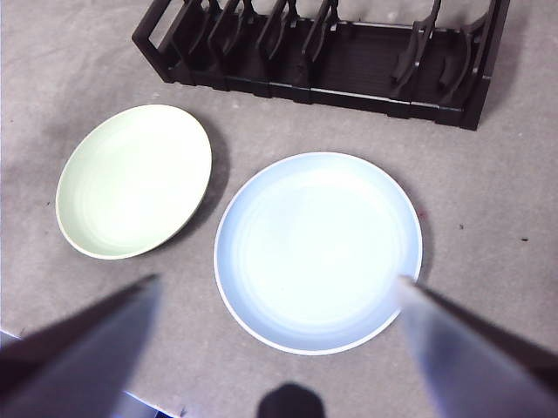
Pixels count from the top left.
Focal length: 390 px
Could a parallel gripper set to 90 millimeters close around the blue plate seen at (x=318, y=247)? no
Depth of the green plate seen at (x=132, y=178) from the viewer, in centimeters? I'd estimate 49.2 centimeters.
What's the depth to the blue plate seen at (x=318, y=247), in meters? Close to 0.399 meters.
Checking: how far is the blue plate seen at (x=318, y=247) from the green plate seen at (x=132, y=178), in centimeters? I'd say 25.5 centimeters.
